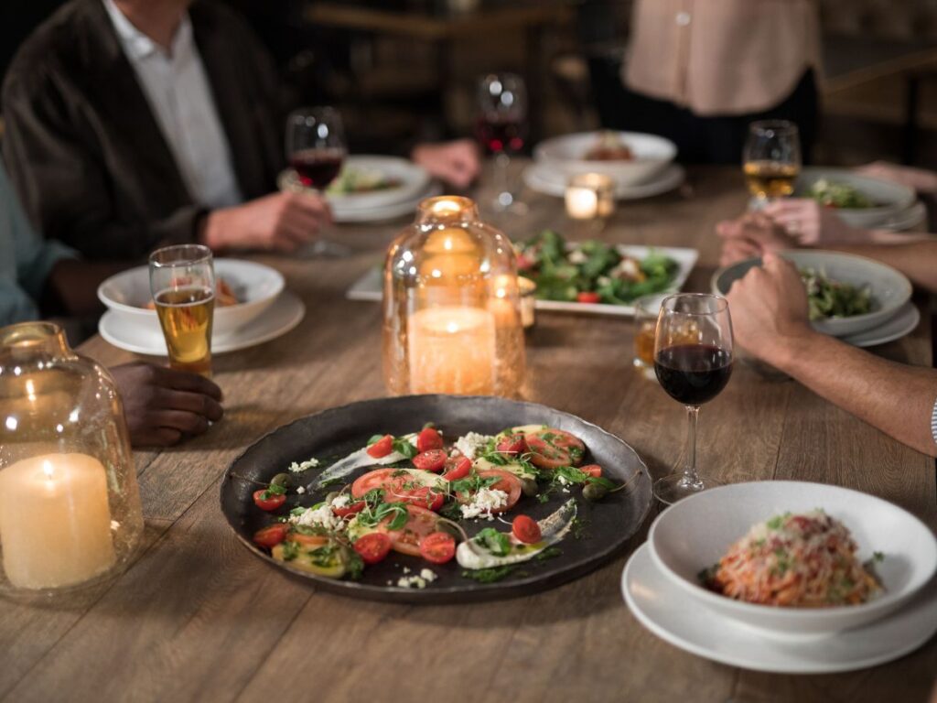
Compute the depth of the white plate seen at 674,253 in camera coordinates.
[1] 2.29 m [2] 1.38 m [3] 3.80 m
Answer: 1
Before I do anything, I need to know how wide the wine glass seen at 692,373 is.
[1] 0.15 m [2] 0.07 m
Answer: 2
Let me know the length of the stacked white plate seen at 227,320.
[1] 0.09 m [2] 0.24 m [3] 0.15 m
Answer: 2
how long is the dark metal platter actually, not in the image
[1] 0.42 m [2] 0.86 m [3] 1.77 m [4] 0.20 m
Answer: 1
Tell me how long the wine glass seen at 692,373 is, end to end.
[1] 0.05 m [2] 0.02 m [3] 0.20 m [4] 0.10 m
Answer: 3
How long is the white plate seen at 674,253 in reality?
[1] 0.44 m [2] 0.21 m
Answer: 1
How long do you think the white bowl seen at 843,272 is?
[1] 0.23 m [2] 0.08 m [3] 0.14 m
Answer: 1
